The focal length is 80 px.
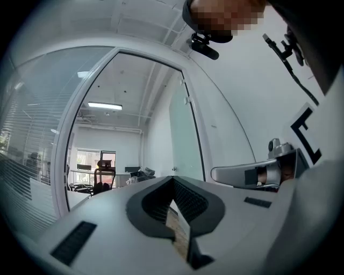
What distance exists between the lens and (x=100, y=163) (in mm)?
1250

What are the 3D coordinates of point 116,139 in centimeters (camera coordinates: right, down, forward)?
(-288.5, 10.9, 371.9)

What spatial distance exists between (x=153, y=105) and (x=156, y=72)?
59.98 inches

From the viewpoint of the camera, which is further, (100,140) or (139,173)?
(100,140)

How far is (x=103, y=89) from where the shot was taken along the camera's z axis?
228.5 cm

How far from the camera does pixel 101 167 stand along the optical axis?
1.237m

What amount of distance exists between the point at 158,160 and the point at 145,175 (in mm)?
588

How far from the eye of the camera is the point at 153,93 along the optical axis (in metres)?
2.559

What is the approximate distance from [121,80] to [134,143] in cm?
300.3

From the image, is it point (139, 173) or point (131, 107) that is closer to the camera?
point (139, 173)

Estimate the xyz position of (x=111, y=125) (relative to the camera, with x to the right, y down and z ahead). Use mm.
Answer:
(-3035, -595, 3496)

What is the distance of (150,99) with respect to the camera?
2754mm

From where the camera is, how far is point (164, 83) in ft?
7.973

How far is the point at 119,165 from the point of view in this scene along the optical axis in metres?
3.413

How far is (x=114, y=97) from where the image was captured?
275.9 centimetres

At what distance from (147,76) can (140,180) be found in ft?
10.505
